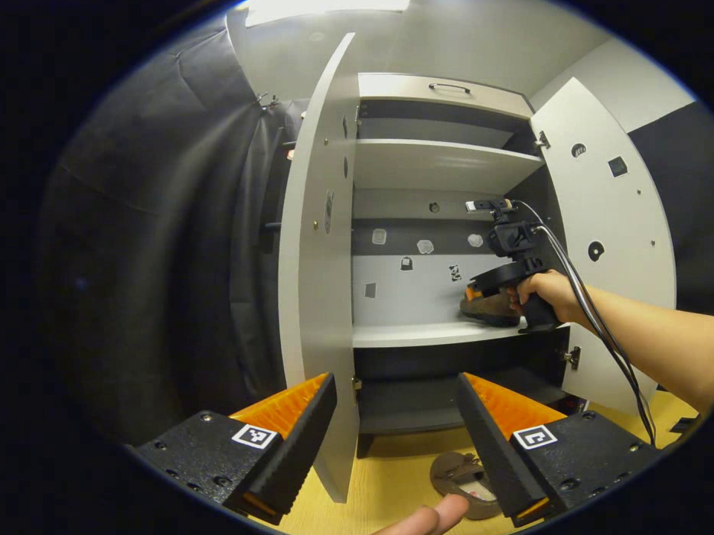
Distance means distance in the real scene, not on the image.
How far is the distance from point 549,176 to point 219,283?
95.2 cm

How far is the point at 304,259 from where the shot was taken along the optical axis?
171 mm

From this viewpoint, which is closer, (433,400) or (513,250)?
(513,250)

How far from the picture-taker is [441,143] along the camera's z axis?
0.457 m

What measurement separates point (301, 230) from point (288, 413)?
5.02 inches

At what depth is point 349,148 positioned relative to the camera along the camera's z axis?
37.8 cm

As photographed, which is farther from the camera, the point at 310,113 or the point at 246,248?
the point at 246,248

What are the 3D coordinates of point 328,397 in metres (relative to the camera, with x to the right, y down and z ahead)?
(-0.021, 0.092, 0.135)

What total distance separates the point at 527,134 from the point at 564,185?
0.765 ft

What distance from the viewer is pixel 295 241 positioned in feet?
0.525

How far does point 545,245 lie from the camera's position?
0.467m

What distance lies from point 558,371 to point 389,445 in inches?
17.23

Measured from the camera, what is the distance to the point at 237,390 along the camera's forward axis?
0.614 meters

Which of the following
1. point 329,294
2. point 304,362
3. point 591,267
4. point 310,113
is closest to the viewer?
point 304,362

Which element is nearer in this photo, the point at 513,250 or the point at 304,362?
the point at 304,362

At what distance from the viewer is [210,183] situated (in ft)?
1.956

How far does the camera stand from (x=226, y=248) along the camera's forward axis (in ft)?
2.303

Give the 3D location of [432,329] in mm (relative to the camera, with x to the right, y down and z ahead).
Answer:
(154, 148, 474)

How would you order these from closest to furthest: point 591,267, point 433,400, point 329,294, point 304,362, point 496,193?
point 304,362, point 329,294, point 591,267, point 433,400, point 496,193

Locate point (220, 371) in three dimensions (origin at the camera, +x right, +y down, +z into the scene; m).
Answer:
(-0.407, 0.329, 0.568)

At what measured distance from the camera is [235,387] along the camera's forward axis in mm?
610

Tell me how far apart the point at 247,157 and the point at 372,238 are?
0.633m

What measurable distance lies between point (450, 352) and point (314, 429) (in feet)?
2.002
